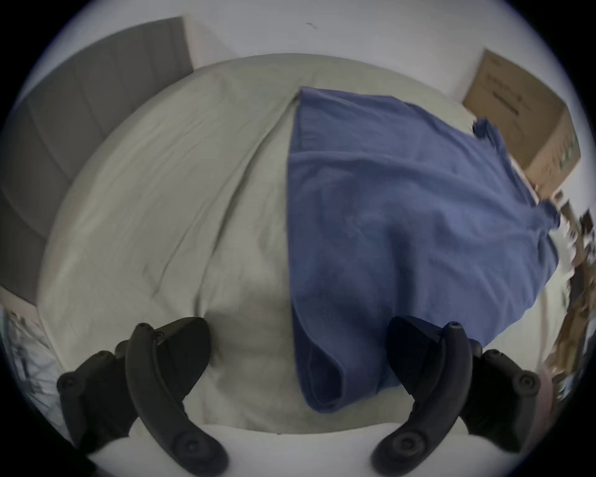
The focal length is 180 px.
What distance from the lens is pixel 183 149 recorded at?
13.4 cm

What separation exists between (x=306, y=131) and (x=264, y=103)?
81 mm

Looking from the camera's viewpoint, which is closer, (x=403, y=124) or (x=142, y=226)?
(x=142, y=226)

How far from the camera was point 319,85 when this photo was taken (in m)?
0.210

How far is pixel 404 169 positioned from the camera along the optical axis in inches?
5.16

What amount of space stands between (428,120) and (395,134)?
11.3cm

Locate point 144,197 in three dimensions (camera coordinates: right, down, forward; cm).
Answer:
(-13.1, -3.6, 11.0)

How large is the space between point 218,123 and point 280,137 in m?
0.078

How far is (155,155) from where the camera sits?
0.133 metres

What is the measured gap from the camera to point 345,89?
20.8 cm

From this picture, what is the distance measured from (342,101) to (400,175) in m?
0.133

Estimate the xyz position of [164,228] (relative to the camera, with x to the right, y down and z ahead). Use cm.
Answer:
(-9.7, -0.8, 10.4)

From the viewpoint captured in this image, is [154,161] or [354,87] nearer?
[154,161]

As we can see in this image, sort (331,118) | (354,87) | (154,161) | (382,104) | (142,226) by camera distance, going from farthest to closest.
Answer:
(354,87) → (382,104) → (331,118) → (154,161) → (142,226)

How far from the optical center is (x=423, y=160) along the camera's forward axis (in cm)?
14.1

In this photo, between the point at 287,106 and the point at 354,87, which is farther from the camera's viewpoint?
the point at 354,87

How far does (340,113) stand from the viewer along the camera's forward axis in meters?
0.164

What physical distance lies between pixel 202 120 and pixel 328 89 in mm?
182

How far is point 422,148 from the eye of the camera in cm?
14.9

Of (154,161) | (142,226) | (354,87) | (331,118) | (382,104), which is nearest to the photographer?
(142,226)

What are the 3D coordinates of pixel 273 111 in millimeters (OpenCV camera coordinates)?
(-27, -142, 161)

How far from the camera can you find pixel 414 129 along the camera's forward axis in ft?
0.537

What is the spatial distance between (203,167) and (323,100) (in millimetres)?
165
